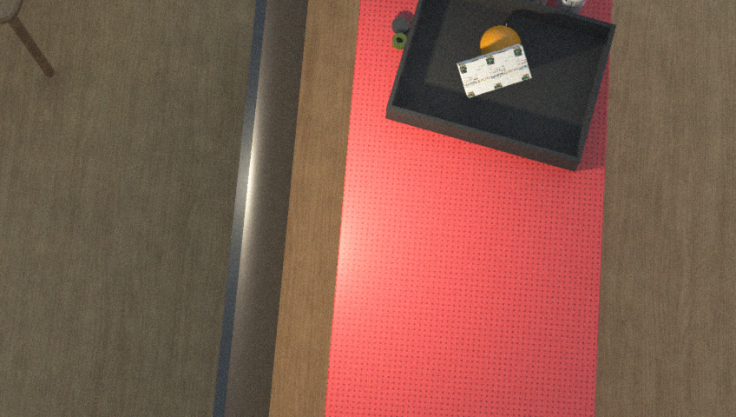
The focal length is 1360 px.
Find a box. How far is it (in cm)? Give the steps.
Pixel: (494, 70)
Edge pixels: (462, 80), (526, 60)
Size in pixels = sqrt((526 - 462)^2 + (80 - 60)^2) = 67 px
Physical size: about 13.3 cm
Distance = focal length * physical size / size in pixels = 1360 * 13.3 / 67 = 270.0 cm
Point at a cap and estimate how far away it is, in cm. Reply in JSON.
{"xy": [400, 25], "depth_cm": 281.2}
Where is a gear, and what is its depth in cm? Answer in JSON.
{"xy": [399, 37], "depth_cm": 280.7}
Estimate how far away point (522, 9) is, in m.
2.79
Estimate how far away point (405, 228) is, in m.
2.73
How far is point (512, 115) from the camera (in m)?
2.78
